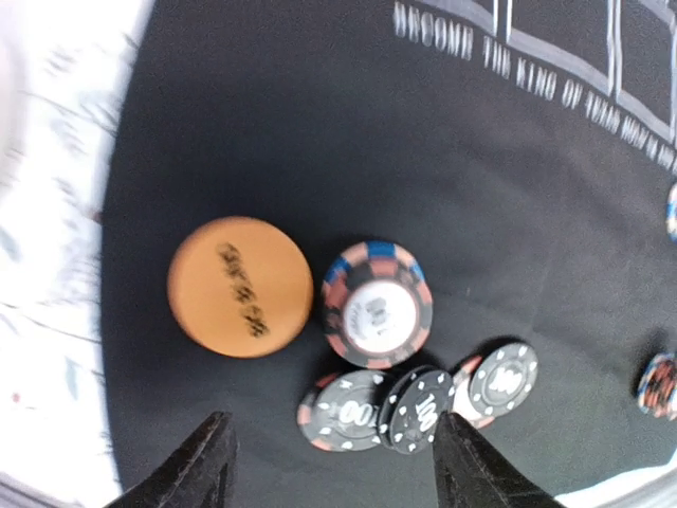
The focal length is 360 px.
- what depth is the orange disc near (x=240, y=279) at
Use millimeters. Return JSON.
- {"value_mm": 119}
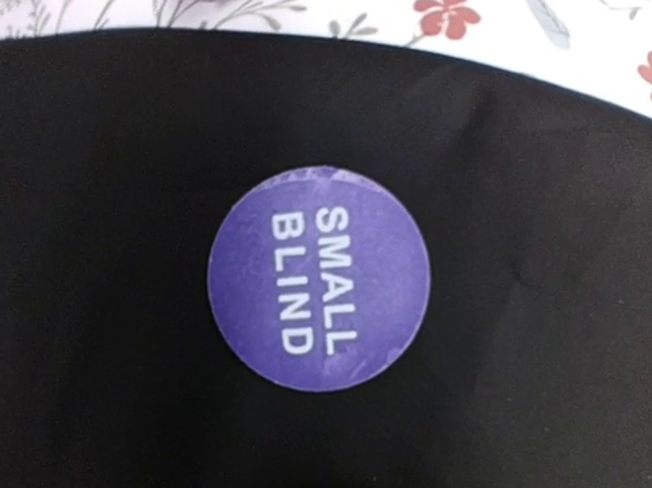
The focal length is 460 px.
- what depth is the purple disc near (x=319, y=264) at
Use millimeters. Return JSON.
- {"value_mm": 93}
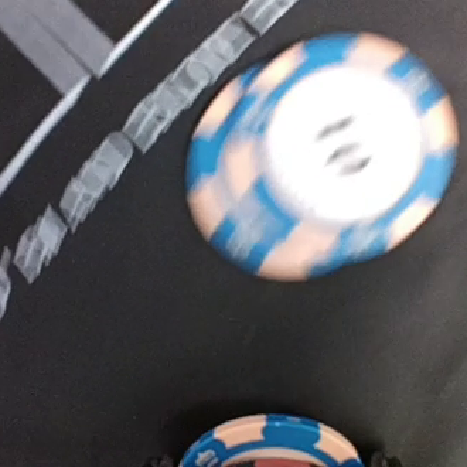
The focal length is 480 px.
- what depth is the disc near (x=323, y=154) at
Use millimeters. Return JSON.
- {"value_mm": 84}
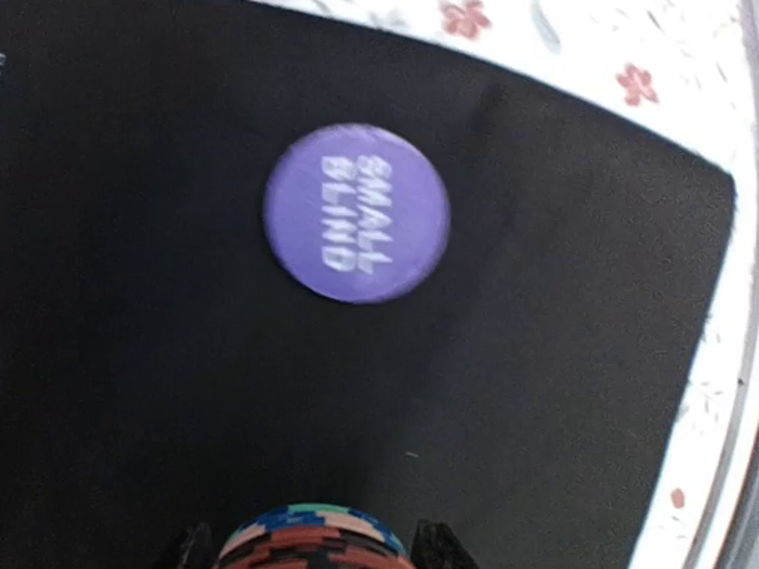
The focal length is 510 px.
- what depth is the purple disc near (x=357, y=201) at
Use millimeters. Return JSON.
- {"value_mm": 129}
